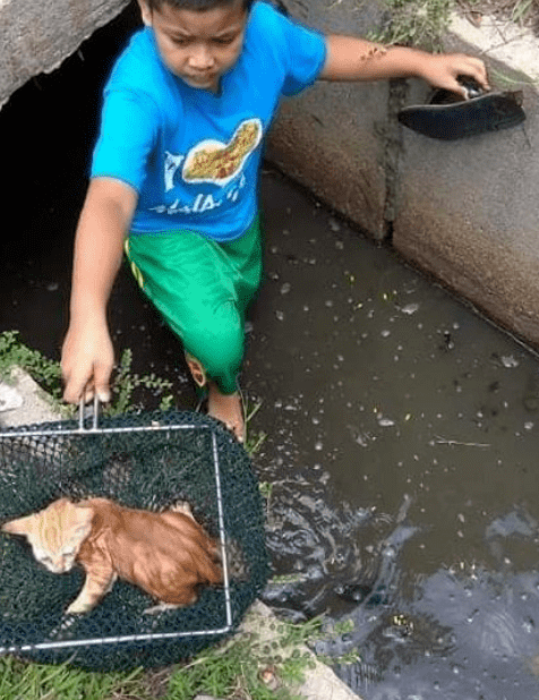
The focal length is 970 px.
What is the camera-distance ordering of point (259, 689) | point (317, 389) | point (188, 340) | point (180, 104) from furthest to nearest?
point (317, 389)
point (188, 340)
point (180, 104)
point (259, 689)

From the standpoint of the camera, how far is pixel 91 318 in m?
2.09

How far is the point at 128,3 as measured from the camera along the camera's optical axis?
3309 mm

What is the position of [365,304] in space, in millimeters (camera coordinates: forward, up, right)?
(3650, 173, 358)

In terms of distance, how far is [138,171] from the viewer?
7.60 ft

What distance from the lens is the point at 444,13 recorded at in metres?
2.98

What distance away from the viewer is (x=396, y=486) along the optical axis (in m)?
3.22

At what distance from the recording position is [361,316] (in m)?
3.62

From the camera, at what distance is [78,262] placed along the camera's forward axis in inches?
85.9

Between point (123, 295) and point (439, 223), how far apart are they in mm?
1194

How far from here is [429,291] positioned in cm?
369

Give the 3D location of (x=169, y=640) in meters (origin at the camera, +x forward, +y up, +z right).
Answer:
(2.01, -0.60, -0.21)

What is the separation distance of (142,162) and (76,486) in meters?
0.79

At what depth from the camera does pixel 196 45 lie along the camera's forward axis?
221cm

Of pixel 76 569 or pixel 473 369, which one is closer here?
pixel 76 569

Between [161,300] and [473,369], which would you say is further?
[473,369]

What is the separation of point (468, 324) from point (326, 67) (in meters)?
1.23

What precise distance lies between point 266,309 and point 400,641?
4.25 feet

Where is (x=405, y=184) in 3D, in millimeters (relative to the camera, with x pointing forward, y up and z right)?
(3510, 600, 492)

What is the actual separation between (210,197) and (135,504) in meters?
0.95

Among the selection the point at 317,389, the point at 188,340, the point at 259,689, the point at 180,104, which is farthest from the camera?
the point at 317,389

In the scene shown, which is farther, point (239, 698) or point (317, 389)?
point (317, 389)

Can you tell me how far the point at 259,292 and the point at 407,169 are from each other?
2.33 ft
